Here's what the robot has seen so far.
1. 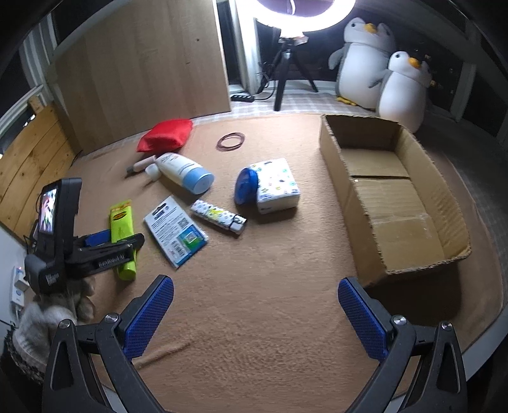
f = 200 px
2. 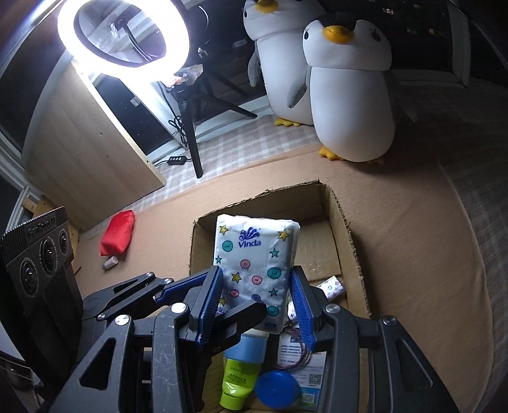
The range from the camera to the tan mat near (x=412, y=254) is 17cm.
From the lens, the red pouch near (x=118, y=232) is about 38cm away.
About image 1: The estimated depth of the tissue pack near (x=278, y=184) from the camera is 24cm.
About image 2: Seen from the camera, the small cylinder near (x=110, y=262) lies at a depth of 38cm.
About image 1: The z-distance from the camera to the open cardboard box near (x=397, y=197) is 24cm.
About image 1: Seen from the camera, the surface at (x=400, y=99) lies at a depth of 27cm.
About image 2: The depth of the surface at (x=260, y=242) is 12cm.
